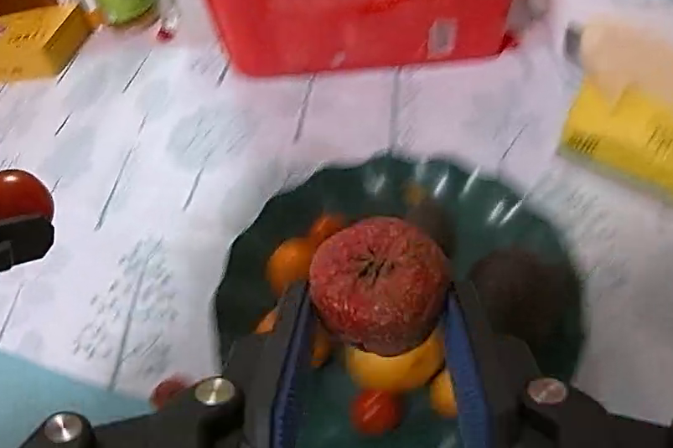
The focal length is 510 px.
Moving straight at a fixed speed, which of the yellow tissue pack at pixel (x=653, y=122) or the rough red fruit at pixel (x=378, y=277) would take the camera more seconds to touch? the yellow tissue pack
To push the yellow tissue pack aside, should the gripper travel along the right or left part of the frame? right
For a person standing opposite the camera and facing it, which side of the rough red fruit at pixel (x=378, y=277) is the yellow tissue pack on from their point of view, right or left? left
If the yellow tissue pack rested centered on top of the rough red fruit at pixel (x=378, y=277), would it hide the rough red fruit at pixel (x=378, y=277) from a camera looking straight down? yes
